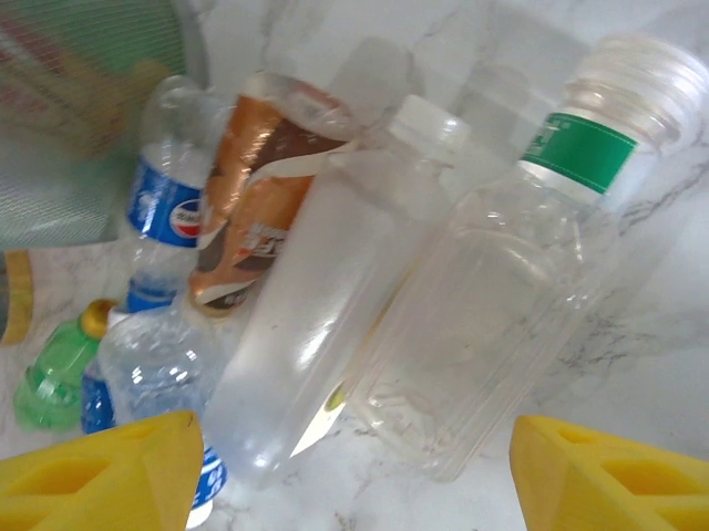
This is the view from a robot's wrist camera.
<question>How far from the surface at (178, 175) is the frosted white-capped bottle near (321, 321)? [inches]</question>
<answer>4.8 in</answer>
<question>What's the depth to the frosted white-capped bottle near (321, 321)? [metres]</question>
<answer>0.192 m</answer>
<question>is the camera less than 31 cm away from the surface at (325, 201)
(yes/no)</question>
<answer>yes</answer>
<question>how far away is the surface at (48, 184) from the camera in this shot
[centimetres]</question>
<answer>24.3 cm</answer>
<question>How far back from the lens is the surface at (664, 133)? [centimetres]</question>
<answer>13.6 cm</answer>
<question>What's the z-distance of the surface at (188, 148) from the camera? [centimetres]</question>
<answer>23.7 cm</answer>
